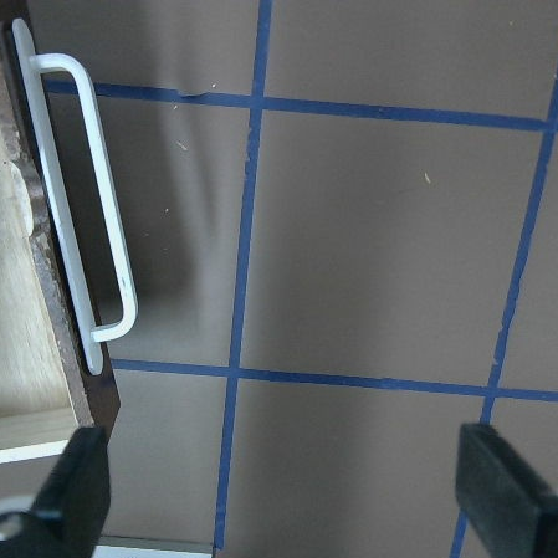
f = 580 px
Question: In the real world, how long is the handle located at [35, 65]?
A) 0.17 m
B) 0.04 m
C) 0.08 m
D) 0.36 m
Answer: A)

